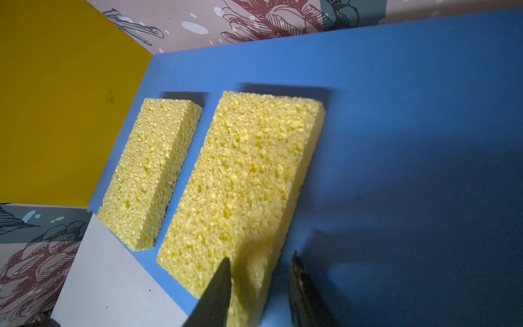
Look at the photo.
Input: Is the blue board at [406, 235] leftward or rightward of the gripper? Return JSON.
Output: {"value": "right"}
